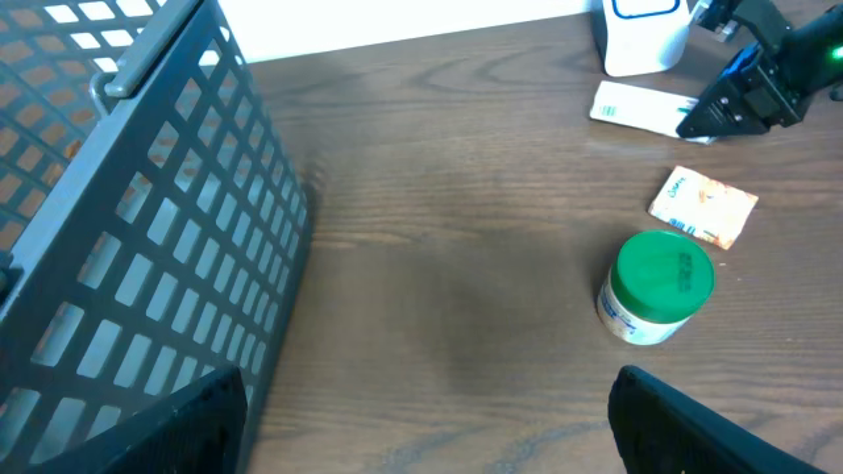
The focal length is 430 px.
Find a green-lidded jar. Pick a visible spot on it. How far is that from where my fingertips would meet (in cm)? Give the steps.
Where the fingertips would meet: pixel (420, 388), depth ≈ 9.5 cm
Green-lidded jar: pixel (656, 289), depth ≈ 29.6 cm
Ahead = object depth - fingertip depth = 29.6 - 9.5 = 20.1 cm
Right of the fingertips ≈ 16.3 cm
Down from the fingertips ≈ 0.2 cm
Total distance = √(ahead² + right² + down²) = √(20.1² + 16.3² + 0.2²) = 25.9 cm
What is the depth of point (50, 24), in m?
0.345
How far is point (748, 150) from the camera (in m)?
0.439
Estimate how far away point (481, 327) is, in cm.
39.4
